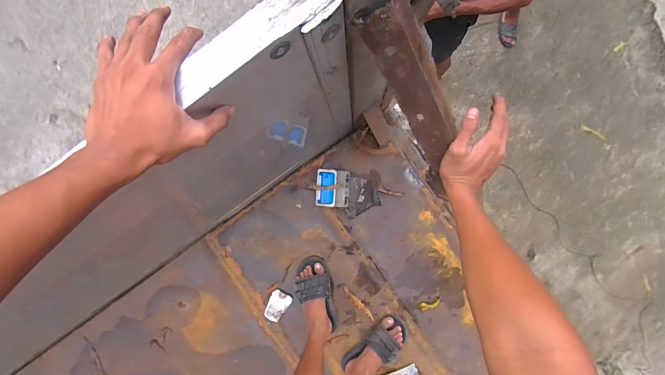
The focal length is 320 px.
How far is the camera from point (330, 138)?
3.386ft

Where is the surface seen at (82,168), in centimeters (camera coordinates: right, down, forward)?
(-19.3, -1.5, 24.6)

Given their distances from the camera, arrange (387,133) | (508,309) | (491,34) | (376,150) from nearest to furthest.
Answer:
(508,309) < (387,133) < (376,150) < (491,34)

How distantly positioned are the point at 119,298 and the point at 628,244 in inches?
111.56

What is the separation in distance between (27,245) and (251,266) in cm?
92.6

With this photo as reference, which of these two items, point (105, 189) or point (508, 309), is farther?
point (508, 309)

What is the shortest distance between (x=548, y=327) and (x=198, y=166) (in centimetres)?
100.1

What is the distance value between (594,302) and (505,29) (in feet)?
5.934

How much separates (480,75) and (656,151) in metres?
1.240

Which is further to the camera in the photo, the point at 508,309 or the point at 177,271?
the point at 177,271

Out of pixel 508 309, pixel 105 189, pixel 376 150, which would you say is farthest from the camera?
pixel 376 150

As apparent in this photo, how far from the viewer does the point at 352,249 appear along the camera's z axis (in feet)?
3.513

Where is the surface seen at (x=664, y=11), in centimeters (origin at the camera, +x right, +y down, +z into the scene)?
(197.6, -104.8, 189.5)

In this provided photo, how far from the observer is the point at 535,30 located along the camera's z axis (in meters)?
1.964

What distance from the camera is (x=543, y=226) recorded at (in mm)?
2058

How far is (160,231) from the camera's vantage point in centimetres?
108.2

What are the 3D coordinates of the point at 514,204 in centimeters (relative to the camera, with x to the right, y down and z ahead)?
(117.3, 11.2, 205.0)

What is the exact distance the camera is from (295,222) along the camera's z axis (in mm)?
1065

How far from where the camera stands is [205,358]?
1096 millimetres

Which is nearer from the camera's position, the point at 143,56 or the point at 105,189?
the point at 105,189

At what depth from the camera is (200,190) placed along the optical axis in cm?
105.3

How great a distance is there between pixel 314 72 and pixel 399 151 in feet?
2.144

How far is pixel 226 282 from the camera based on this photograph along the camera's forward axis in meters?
1.095
